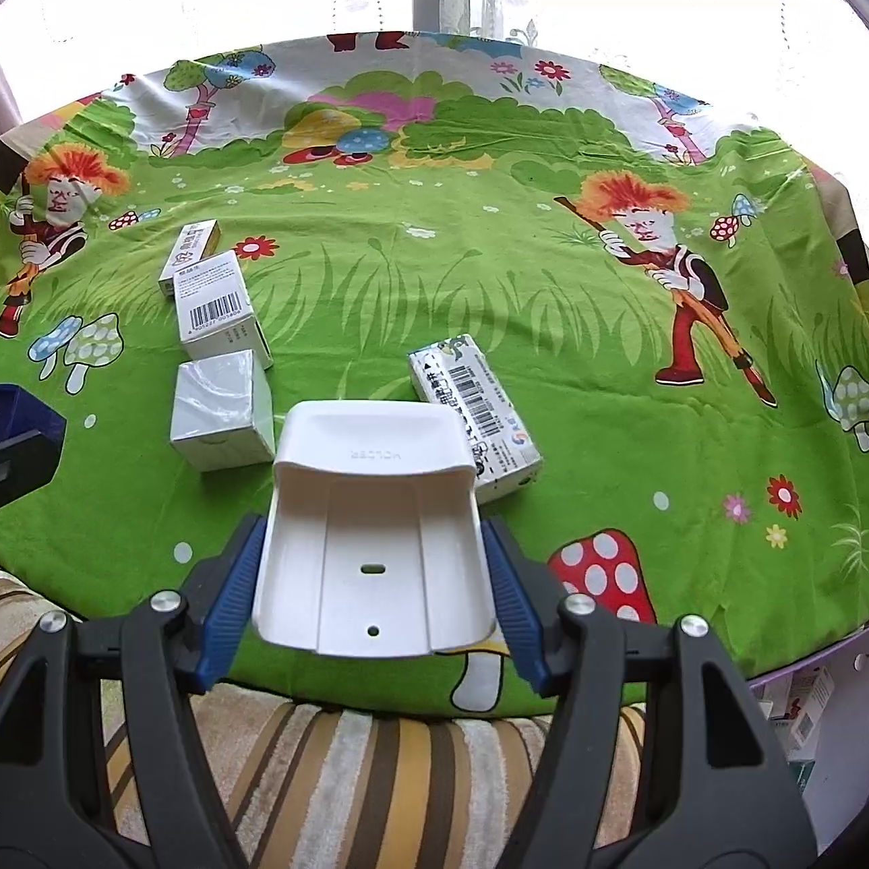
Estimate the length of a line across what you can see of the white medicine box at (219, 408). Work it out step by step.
Physical span ~ 5.2 cm
Endpoints: (211, 356), (228, 467)
Span in the image = sqrt((228 - 211)**2 + (467 - 356)**2) = 112 px
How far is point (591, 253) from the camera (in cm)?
27.0
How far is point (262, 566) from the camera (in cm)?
10.3
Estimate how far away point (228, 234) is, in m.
0.305
